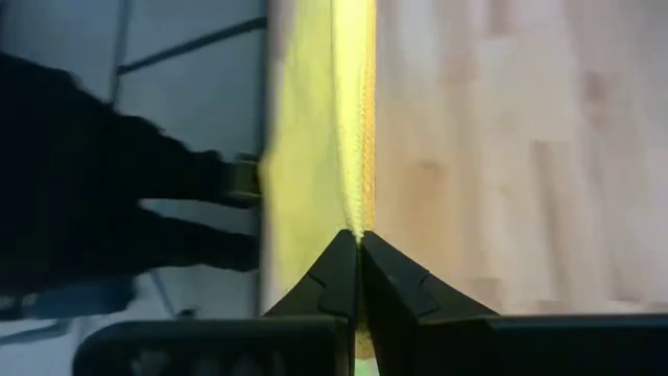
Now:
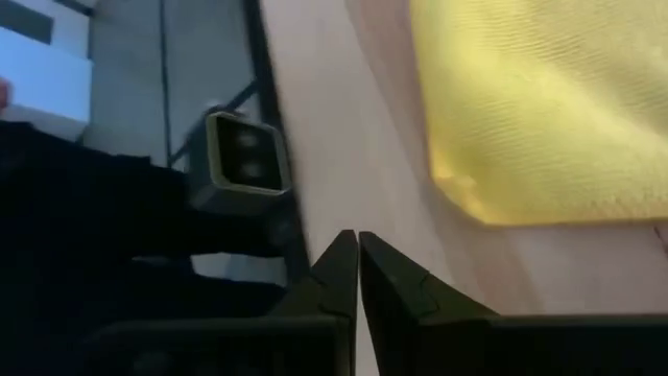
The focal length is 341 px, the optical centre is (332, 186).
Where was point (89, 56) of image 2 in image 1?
out of view
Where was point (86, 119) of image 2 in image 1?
out of view
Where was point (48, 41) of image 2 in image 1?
out of view
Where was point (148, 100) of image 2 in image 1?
out of view
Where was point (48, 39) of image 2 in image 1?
out of view
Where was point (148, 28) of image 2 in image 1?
out of view
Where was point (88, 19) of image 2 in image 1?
out of view
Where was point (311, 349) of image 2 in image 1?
on the gripper
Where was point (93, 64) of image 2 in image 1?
out of view
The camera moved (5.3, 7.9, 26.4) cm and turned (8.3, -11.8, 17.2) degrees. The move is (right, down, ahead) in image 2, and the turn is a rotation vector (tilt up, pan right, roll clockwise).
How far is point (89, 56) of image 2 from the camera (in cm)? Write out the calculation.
Same point in image 1: out of view, so can't triangulate
Depth ≈ 302.2 cm
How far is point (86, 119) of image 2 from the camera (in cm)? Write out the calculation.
Same point in image 1: out of view, so can't triangulate
Depth ≈ 280.8 cm
